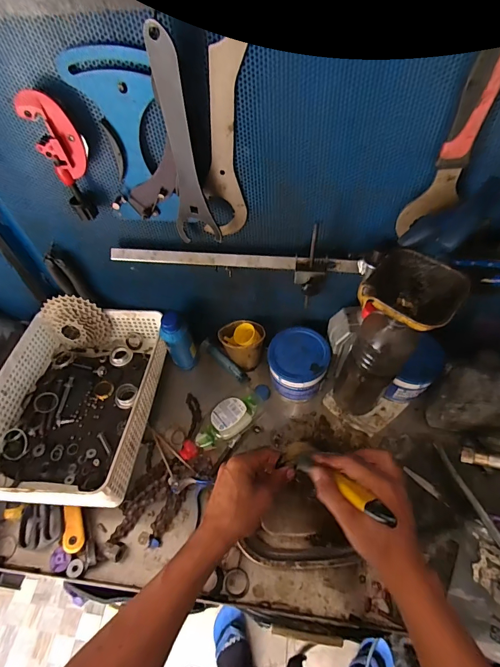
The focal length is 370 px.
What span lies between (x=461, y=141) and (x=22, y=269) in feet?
2.141

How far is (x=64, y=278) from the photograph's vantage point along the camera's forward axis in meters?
0.618

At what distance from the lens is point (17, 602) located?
1.218m

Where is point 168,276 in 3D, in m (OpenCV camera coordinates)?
(-0.137, -0.096, 0.615)

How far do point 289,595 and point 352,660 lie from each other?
817 mm

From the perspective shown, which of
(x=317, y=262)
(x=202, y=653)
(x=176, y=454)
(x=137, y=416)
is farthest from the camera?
(x=202, y=653)

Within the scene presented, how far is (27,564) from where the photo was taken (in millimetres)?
552

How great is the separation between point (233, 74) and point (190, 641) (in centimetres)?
140.5

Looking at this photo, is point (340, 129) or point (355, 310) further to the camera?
point (355, 310)

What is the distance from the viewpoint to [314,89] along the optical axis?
0.385 m

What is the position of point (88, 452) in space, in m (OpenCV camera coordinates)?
(-0.256, 0.190, 0.581)

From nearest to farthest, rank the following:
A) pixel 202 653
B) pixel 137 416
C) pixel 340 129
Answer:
1. pixel 340 129
2. pixel 137 416
3. pixel 202 653

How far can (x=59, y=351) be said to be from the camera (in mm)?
720

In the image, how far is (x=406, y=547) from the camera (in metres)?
0.373

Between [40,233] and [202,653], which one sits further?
[202,653]

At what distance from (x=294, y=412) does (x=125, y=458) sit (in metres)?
0.331

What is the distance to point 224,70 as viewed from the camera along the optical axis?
0.357m

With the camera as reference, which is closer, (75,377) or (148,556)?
(148,556)

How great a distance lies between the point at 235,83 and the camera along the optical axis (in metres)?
0.368

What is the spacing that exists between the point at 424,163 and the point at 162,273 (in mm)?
405

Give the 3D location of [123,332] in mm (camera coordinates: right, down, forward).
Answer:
(-249, -2, 720)

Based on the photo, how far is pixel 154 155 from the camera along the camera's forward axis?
43.3 cm

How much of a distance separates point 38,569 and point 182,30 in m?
0.722
